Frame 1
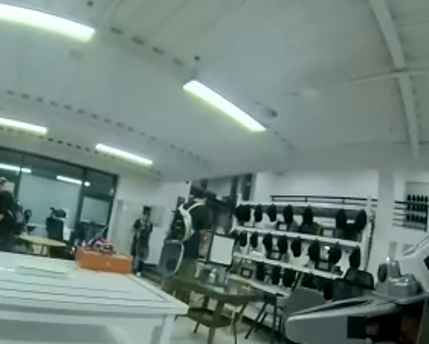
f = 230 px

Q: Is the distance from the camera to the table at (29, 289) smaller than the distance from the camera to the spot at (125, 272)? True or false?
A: True.
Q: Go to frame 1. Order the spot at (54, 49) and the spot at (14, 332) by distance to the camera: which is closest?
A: The spot at (14, 332).
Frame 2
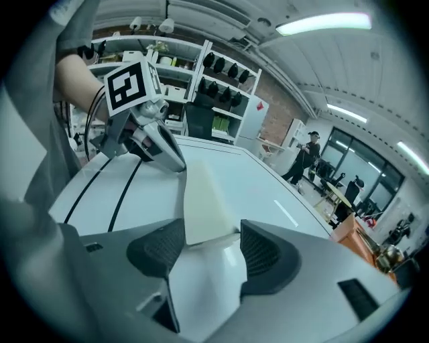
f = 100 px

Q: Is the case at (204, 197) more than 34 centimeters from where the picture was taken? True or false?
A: False.
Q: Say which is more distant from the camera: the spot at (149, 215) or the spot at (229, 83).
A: The spot at (229, 83).
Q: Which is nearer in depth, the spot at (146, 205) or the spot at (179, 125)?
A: The spot at (146, 205).
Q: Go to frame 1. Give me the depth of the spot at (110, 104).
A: 360 centimeters.
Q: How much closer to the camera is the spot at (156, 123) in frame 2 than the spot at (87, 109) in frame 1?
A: 356 centimeters.
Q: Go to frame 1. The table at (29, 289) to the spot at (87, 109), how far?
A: 397 centimeters.
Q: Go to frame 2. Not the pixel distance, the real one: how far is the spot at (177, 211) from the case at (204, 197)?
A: 5 centimeters.
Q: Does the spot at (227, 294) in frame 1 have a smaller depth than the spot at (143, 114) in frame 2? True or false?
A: False.
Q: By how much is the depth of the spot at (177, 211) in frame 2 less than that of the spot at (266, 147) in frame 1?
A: 446 centimeters.
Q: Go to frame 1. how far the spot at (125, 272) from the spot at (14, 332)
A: 56 centimeters.
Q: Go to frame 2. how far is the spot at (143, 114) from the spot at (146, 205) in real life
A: 13 centimeters.
